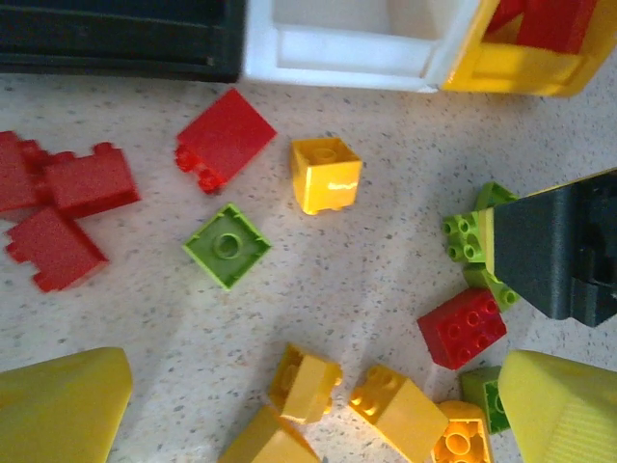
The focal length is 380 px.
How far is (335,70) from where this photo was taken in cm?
19.9

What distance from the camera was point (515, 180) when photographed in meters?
0.280

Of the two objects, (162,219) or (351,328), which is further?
(351,328)

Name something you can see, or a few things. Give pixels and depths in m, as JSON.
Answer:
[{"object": "red lego", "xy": [462, 327], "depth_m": 0.229}]

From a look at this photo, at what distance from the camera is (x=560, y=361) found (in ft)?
0.268

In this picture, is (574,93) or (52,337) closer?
(52,337)

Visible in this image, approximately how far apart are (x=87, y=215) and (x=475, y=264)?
0.234 metres

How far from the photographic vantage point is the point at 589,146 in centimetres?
31.1

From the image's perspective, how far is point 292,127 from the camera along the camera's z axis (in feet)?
0.739

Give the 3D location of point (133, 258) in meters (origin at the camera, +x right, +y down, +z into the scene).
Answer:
(-0.089, 0.014, 0.191)

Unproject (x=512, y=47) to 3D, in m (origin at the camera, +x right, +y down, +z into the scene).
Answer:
(0.125, -0.112, 0.227)

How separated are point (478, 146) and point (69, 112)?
10.15 inches

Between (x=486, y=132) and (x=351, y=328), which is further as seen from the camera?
(x=486, y=132)

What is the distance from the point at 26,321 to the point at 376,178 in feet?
0.665

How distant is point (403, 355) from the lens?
23.7 centimetres

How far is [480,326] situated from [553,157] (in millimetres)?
159

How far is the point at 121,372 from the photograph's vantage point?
0.090 metres

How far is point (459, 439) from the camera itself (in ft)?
0.710
